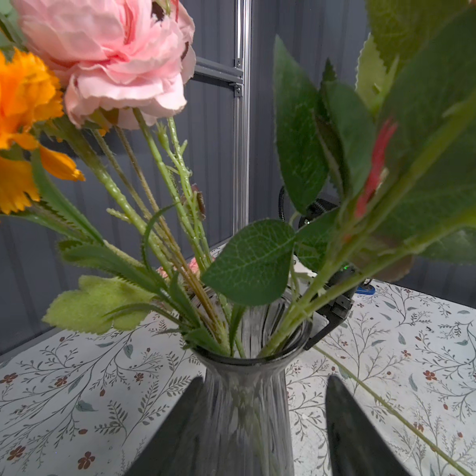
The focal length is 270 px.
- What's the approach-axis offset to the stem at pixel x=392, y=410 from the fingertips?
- I'd say 16.1cm.
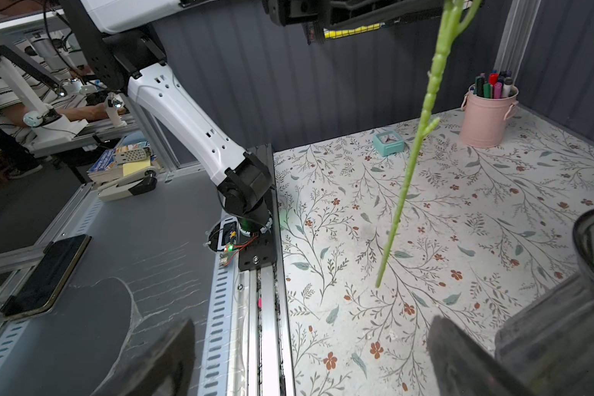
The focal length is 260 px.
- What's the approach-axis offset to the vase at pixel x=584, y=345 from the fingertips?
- I'd say 8.0cm.
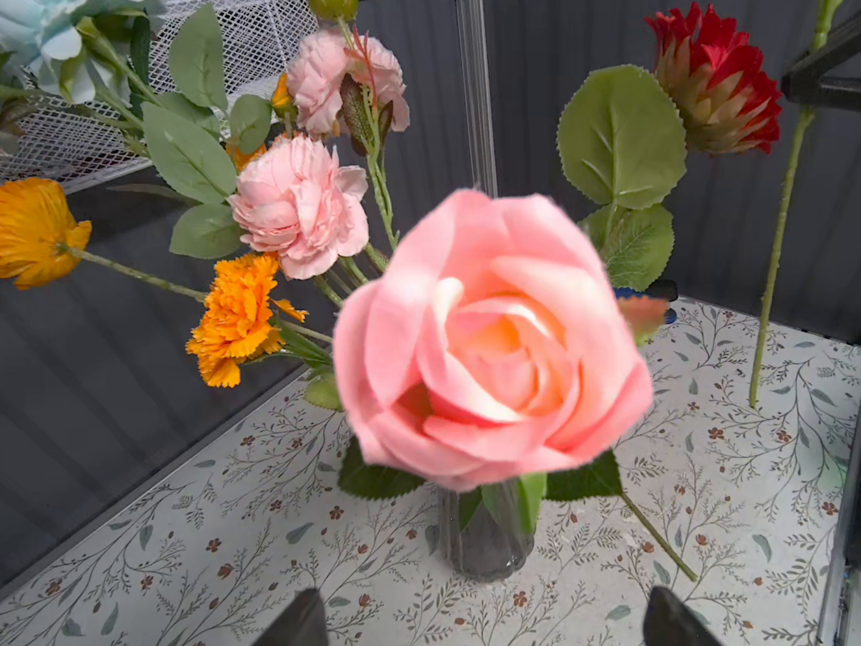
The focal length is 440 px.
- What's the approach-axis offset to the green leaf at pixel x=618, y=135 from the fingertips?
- I'd say 20.8cm.
